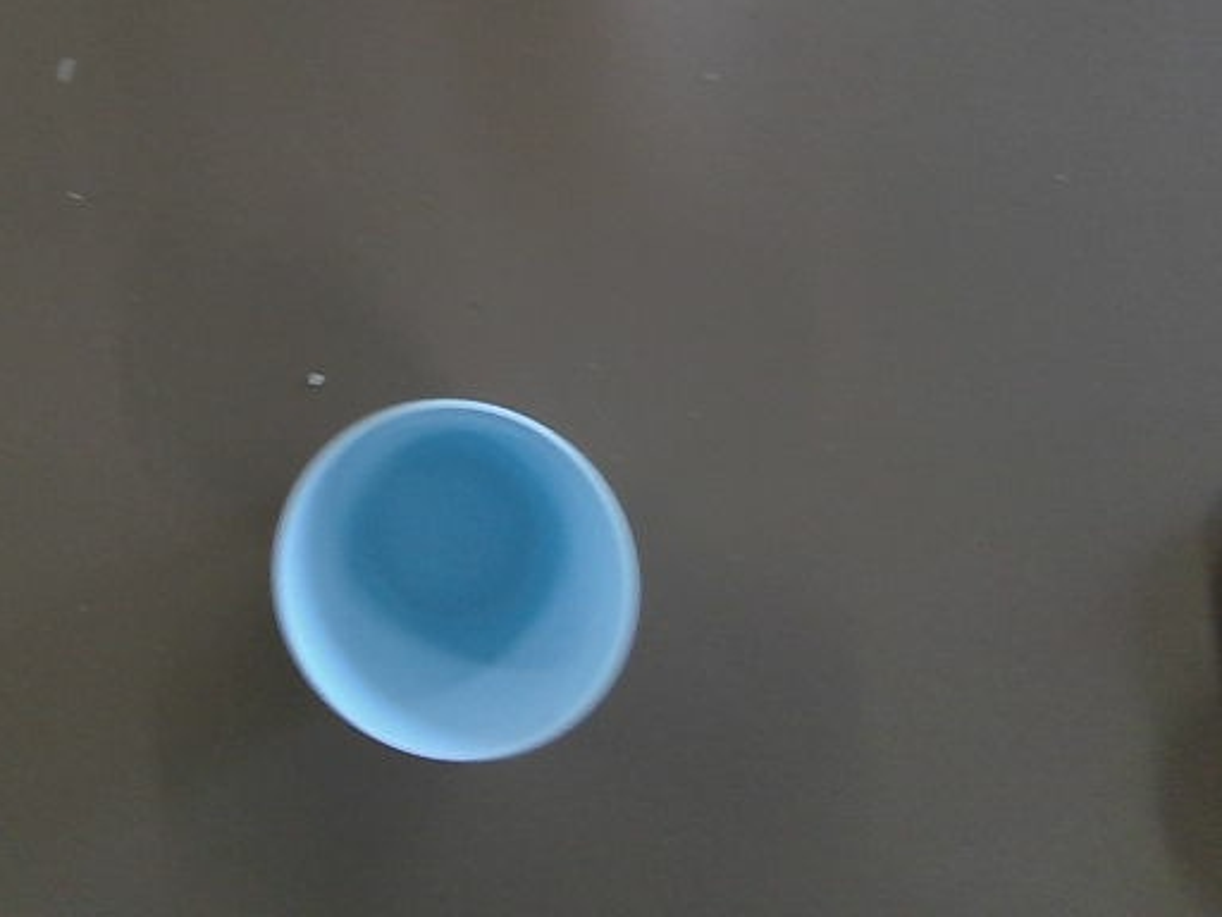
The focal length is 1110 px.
will need to grip the cup, how wide is it
A: 3.6 cm B: 5.5 cm C: 8.4 cm D: 13.0 cm
C
